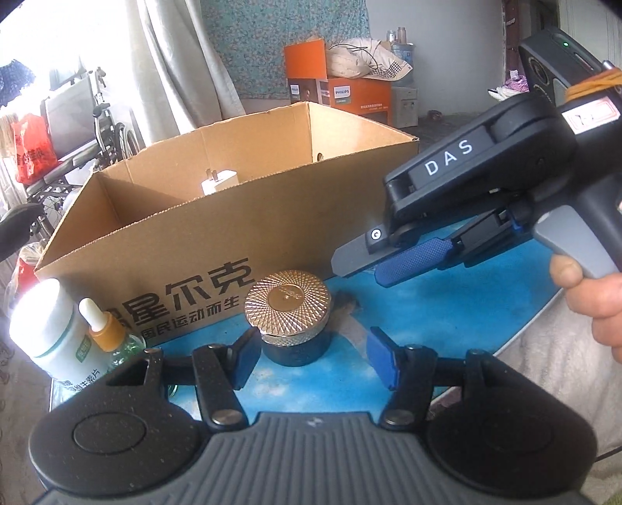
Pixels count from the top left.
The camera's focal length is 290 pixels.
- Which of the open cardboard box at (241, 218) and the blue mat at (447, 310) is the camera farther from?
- Farther: the blue mat
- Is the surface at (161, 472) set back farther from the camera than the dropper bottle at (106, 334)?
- No.
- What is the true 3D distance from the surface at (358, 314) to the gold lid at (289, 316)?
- Straight line: 74 mm.
